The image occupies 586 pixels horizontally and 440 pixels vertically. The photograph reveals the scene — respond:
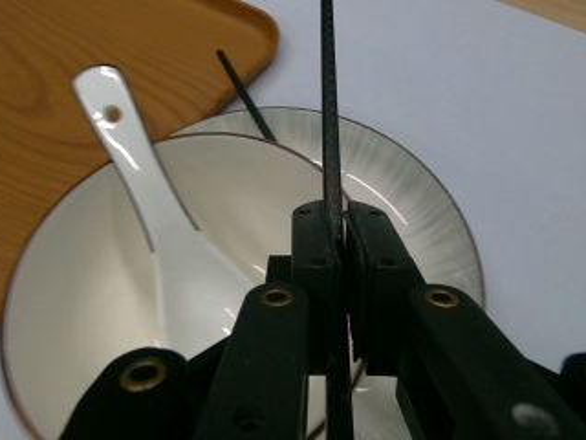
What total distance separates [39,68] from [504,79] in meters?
0.314

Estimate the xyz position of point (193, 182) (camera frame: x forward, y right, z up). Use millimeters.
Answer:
(161, -40, 15)

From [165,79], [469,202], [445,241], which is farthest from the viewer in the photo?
[165,79]

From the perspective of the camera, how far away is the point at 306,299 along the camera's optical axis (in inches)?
2.77

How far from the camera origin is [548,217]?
0.712ft

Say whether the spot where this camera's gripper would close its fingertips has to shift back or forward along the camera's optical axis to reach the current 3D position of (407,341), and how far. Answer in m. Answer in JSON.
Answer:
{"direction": "back", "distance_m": 0.039}

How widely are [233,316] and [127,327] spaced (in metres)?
0.044

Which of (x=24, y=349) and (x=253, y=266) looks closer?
(x=24, y=349)

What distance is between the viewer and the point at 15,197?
0.221 meters

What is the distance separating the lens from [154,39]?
281 millimetres

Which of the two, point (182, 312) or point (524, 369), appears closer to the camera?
point (524, 369)

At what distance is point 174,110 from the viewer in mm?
250

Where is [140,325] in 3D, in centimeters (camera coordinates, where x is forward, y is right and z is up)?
(16.5, -6.3, -4.4)

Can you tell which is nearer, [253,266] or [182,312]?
[182,312]

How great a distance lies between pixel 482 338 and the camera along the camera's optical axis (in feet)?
0.197

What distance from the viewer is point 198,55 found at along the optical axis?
27.4 centimetres

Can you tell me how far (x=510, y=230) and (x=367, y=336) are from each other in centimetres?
17.1

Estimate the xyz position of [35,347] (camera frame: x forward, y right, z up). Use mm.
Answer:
(122, -78, -39)

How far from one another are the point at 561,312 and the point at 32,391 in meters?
0.221

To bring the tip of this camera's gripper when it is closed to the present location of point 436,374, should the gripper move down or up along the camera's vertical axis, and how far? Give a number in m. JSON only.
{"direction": "down", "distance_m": 0.017}

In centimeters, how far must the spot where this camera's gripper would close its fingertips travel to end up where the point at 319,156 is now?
11.3

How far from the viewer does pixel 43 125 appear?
0.801ft

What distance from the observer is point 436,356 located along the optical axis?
0.197 feet

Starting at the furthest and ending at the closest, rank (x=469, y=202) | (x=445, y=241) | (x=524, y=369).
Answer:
(x=469, y=202)
(x=445, y=241)
(x=524, y=369)

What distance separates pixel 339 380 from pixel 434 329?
0.029 metres

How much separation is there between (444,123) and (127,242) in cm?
19.6

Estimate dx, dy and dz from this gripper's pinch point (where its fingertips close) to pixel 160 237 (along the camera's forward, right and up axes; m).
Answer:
(0.034, -0.060, 0.000)
